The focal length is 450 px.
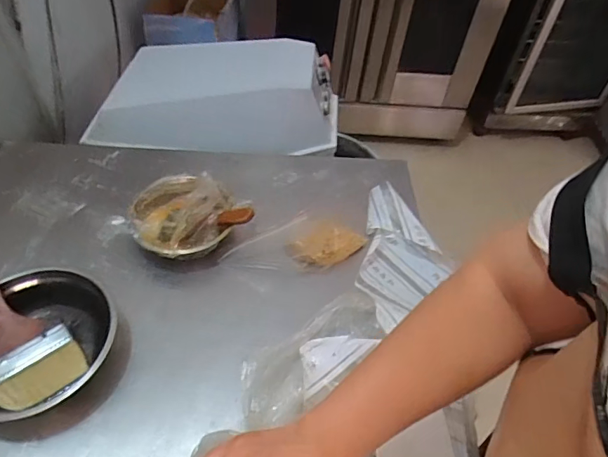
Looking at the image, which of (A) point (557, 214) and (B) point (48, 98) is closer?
(A) point (557, 214)

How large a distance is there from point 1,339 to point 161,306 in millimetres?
199

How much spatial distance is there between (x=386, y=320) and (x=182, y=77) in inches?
36.34

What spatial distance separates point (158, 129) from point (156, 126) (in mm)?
11

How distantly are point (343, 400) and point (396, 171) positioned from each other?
0.566 meters

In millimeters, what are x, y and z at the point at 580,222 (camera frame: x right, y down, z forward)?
(178, -4, 299)

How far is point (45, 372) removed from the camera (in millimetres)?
554

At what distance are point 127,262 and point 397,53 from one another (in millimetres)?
1526

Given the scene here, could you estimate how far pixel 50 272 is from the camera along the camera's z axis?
60.4 cm

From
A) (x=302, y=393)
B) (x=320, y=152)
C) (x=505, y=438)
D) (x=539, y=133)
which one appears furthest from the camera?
(x=539, y=133)

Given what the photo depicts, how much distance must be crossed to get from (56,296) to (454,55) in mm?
1758

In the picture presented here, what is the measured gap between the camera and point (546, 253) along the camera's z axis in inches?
12.37

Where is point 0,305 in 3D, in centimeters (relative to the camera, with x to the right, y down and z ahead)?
(-38.9, 9.9, 56.9)

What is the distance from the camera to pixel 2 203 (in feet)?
2.429

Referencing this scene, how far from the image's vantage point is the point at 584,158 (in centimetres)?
227.9

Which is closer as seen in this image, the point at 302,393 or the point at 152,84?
the point at 302,393

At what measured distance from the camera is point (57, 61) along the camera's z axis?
3.777ft

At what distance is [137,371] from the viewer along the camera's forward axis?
0.583 m

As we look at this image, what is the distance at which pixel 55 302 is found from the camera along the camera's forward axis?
0.613 metres

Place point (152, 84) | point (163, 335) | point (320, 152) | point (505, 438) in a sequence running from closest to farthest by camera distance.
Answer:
point (505, 438) < point (163, 335) < point (320, 152) < point (152, 84)

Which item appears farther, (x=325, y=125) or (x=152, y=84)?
(x=152, y=84)

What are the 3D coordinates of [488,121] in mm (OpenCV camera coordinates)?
(861, -496, 2139)

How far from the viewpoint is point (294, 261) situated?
0.691 m
